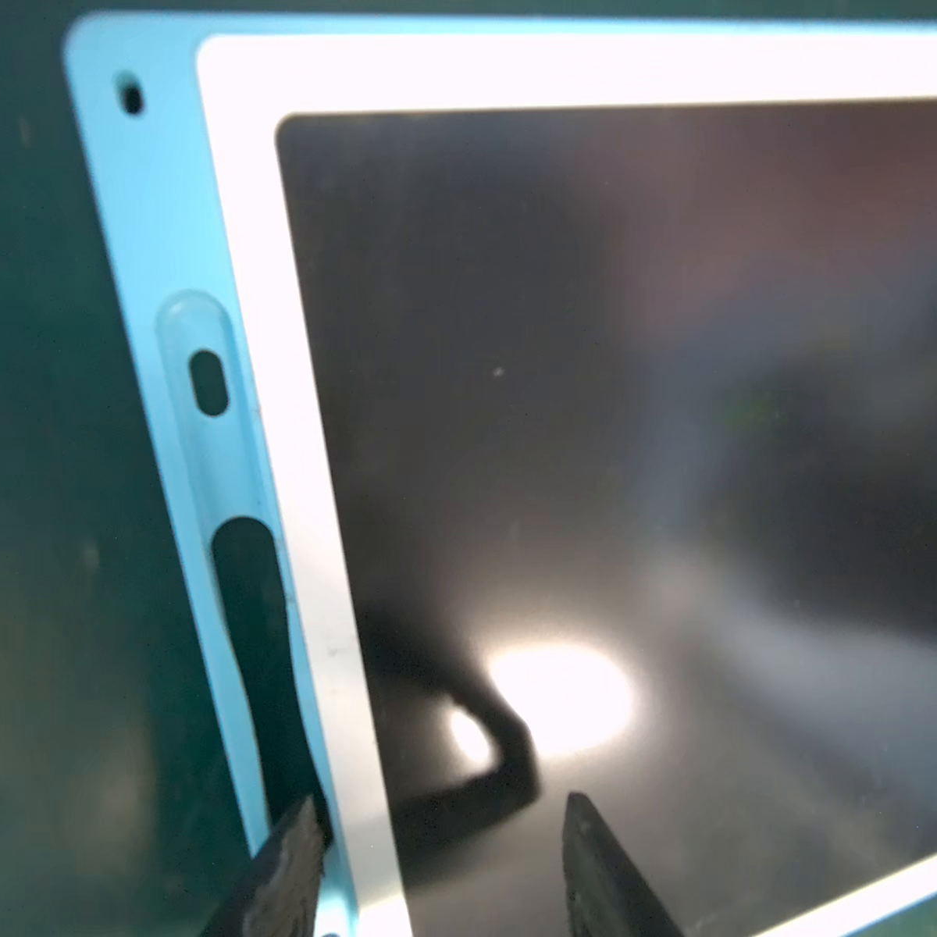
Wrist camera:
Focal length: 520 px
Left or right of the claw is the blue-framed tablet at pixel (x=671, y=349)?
Right

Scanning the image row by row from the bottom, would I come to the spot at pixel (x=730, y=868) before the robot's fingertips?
Yes

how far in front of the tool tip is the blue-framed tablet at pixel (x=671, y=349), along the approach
3.4 centimetres

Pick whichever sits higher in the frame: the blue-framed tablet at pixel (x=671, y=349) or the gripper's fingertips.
The blue-framed tablet at pixel (x=671, y=349)

